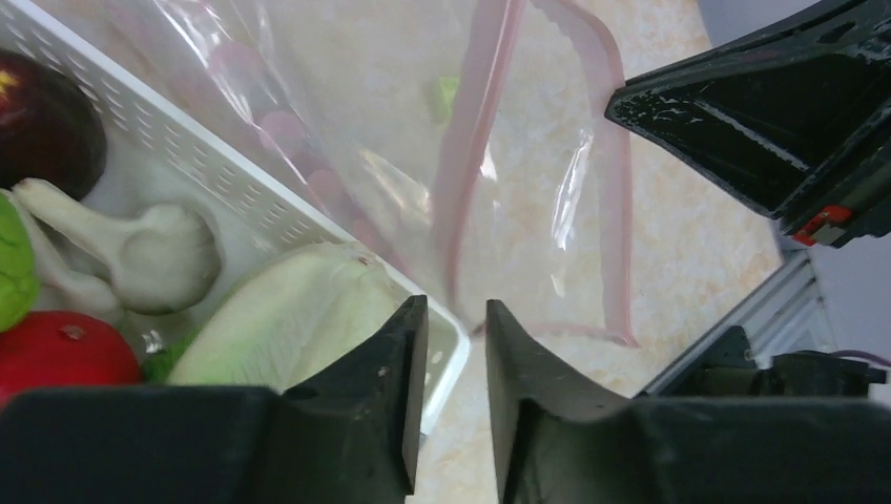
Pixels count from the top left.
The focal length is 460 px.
As the frame is displayed, does the maroon root located at (42, 126) sit down or up from the red apple located at (63, 352)?
up
What direction should the gripper shift laterally to get farther from the maroon root located at (42, 126)?
right
The red apple located at (63, 352) left or right of gripper?
left
